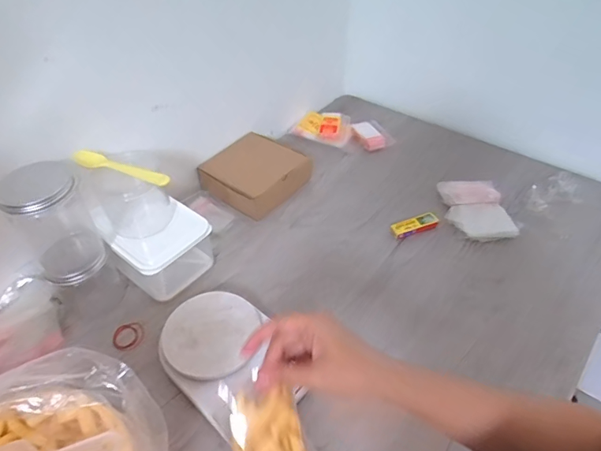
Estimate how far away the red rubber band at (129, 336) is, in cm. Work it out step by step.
Edges: (112, 336), (143, 336)
Real size ≈ 4.6 cm
Size in the image = 143 - 112 = 31 px
Focal length ≈ 440 px
Depth = focal length * real size / size in the image = 440 * 4.6 / 31 = 65.3 cm
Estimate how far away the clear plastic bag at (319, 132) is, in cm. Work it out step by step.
Edges: (296, 123), (350, 137)
Real size ≈ 12.7 cm
Size in the image = sqrt((350 - 296)^2 + (137 - 123)^2) = 56 px
Depth = focal length * real size / size in the image = 440 * 12.7 / 56 = 99.8 cm
